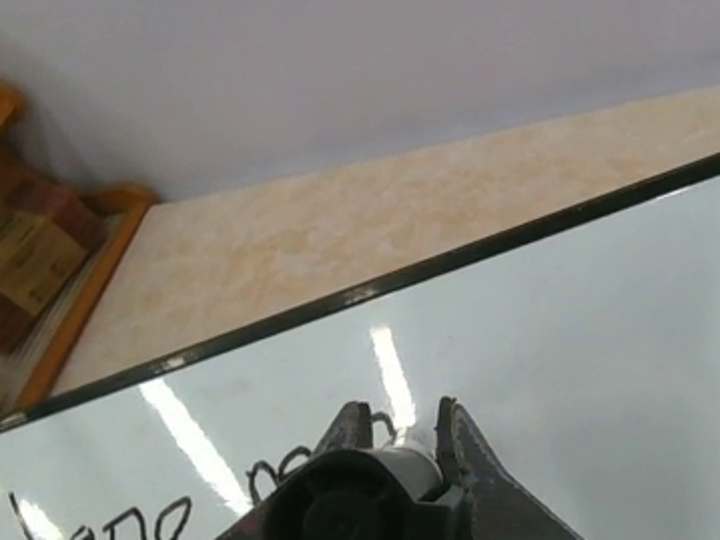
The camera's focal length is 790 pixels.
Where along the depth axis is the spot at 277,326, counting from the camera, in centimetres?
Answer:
About 23.6 cm
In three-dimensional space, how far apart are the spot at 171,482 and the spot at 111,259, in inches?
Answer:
About 21.1 in
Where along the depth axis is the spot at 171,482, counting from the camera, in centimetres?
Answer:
About 24.9 cm
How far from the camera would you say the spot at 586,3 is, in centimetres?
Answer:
About 53.6 cm
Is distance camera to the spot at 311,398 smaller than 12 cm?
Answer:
Nope
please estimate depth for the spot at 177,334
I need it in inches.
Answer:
About 25.6 in
